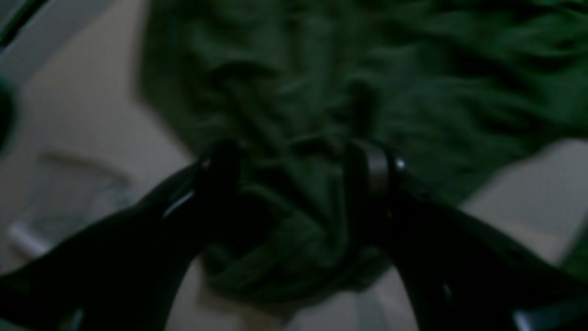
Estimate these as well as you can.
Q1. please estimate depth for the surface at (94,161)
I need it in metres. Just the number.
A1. 0.247

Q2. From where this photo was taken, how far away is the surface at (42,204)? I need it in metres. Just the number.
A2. 0.251

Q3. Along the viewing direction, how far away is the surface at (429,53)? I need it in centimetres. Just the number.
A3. 20.2

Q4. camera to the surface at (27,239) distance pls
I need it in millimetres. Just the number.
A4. 244

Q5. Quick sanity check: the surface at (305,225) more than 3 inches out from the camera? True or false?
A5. True

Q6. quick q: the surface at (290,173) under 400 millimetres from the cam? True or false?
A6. True

